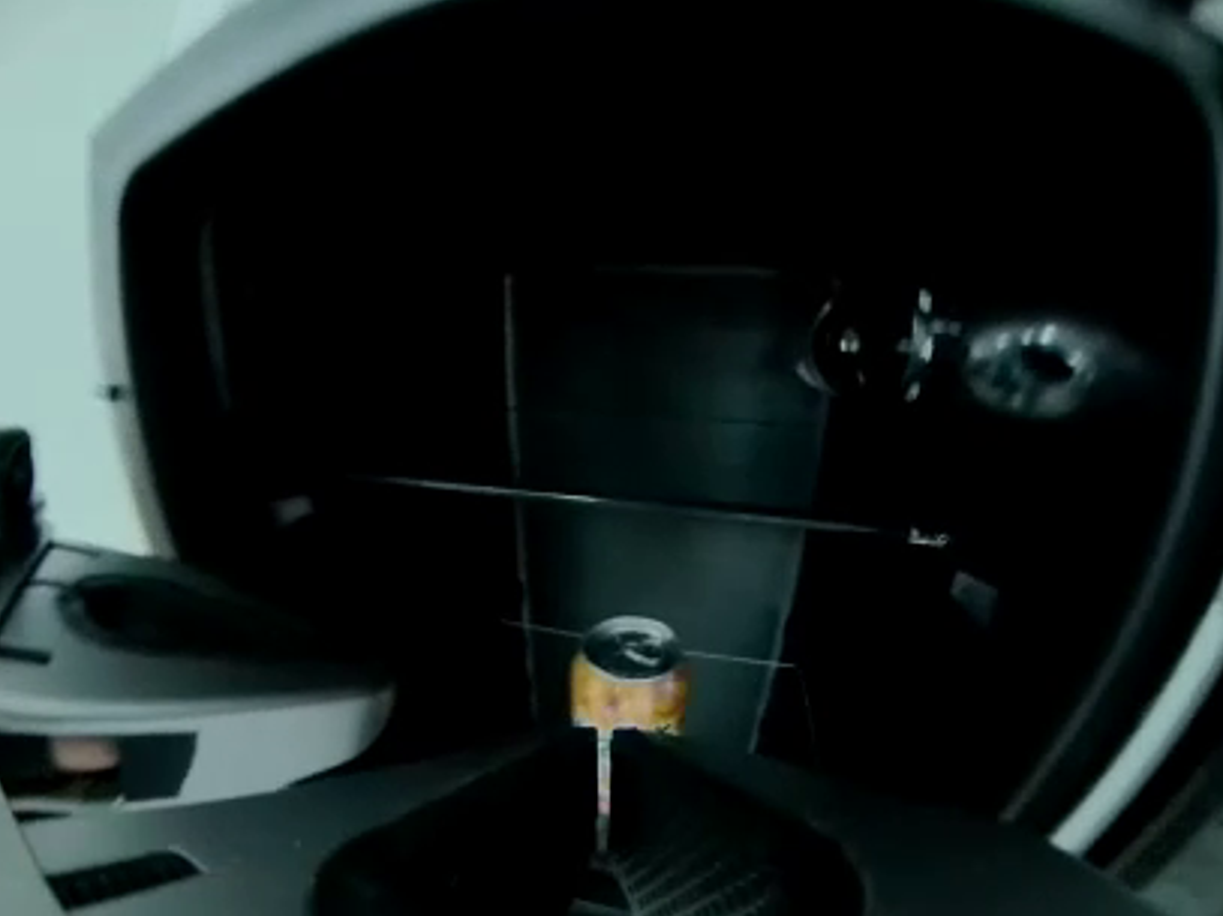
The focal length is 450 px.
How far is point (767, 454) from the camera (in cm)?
36.0
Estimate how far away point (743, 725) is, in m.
0.454
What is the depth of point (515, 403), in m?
0.401
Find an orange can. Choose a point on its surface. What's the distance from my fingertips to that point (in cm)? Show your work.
Where the fingertips would meet: pixel (585, 724), depth ≈ 10.7 cm
Orange can: pixel (629, 677), depth ≈ 21.7 cm
Forward = object depth − fingertip depth = 21.7 − 10.7 = 11.0 cm
Right of the fingertips ≈ 1.5 cm
Down from the fingertips ≈ 2.9 cm
Distance = √(forward² + right² + down²) = √(11.0² + 1.5² + 2.9²) = 11.5 cm
